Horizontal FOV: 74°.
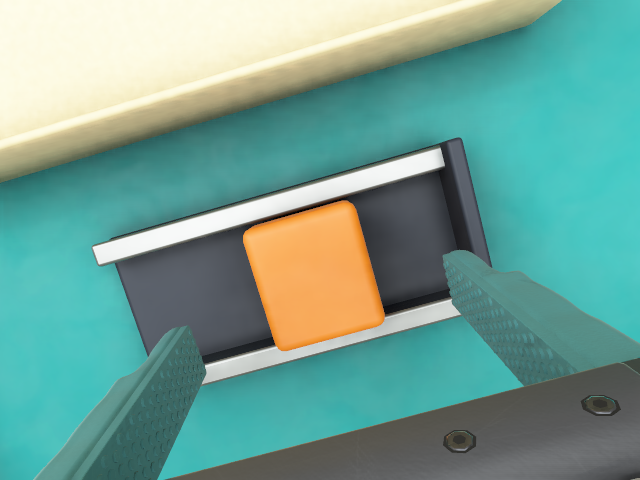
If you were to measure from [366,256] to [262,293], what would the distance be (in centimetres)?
5.1

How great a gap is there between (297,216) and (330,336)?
0.059 meters

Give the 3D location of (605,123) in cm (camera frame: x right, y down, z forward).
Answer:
(15.4, -6.3, 22.9)

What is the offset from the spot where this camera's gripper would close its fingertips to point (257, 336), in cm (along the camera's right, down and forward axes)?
(-3.6, 2.2, 5.5)

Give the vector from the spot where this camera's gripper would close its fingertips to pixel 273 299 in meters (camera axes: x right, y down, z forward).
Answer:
(-0.022, -0.005, 0.015)

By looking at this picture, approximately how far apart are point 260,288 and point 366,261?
0.051m

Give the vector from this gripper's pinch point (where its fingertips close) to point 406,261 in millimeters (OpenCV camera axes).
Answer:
(47, -21, 49)

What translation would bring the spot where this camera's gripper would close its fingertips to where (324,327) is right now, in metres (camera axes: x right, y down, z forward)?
(0.002, 0.009, 0.017)

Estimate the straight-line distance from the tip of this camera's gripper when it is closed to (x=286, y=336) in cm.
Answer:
2.8

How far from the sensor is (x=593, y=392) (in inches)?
2.52

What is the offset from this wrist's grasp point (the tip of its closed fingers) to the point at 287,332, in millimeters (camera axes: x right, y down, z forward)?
(-16, 11, 18)

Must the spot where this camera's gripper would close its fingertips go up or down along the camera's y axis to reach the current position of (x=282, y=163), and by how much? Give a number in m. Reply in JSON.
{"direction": "up", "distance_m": 0.074}

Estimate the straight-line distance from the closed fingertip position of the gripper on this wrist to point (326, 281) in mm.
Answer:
19

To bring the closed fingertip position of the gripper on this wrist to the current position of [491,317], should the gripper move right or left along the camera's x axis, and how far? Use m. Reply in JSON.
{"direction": "right", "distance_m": 0.052}

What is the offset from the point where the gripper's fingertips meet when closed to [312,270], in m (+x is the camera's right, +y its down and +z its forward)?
(-0.004, -0.018, 0.013)

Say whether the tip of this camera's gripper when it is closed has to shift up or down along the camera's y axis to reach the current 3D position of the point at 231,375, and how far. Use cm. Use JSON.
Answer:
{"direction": "down", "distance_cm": 3.9}

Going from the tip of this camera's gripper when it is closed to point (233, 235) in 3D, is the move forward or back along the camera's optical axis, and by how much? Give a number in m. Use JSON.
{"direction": "forward", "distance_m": 0.048}

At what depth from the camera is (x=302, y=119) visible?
0.230 metres

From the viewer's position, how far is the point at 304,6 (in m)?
0.218

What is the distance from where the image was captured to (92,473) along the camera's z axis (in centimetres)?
10.2
